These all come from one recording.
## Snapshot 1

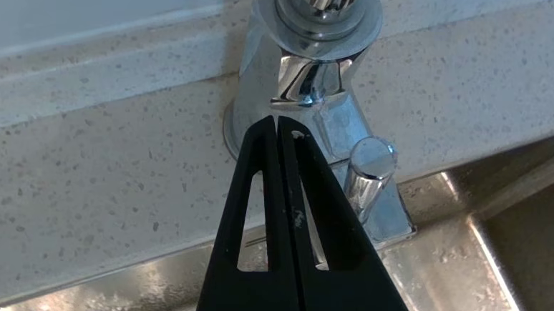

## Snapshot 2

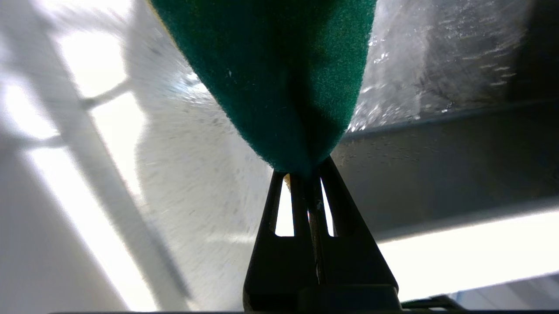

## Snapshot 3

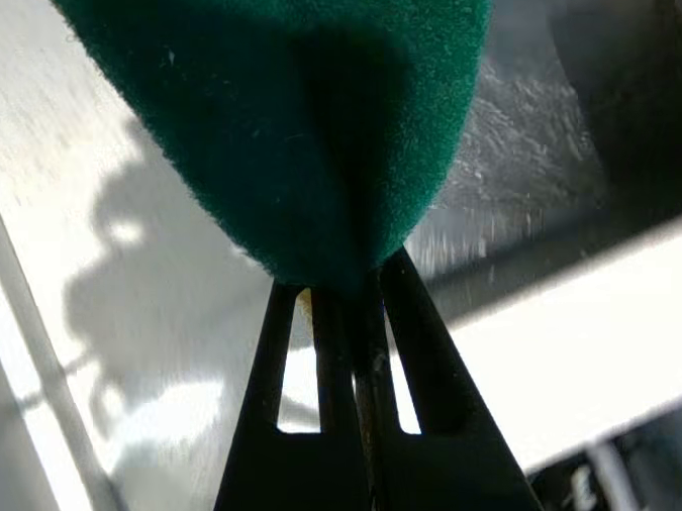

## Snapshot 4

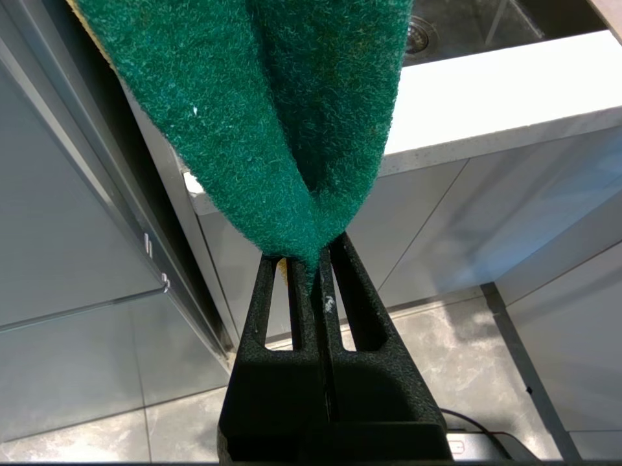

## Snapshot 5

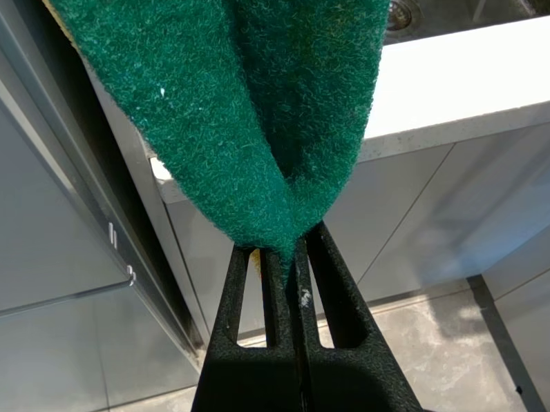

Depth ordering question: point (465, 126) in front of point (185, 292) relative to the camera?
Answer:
Yes
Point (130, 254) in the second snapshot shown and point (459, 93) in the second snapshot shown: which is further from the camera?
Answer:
Point (459, 93) in the second snapshot shown
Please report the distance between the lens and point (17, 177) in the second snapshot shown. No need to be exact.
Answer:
Approximately 16 cm
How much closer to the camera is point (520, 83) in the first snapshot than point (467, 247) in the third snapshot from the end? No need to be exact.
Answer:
33 cm
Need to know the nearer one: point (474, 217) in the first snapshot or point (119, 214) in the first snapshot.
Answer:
Point (119, 214) in the first snapshot
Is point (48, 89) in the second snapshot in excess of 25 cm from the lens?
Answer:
No
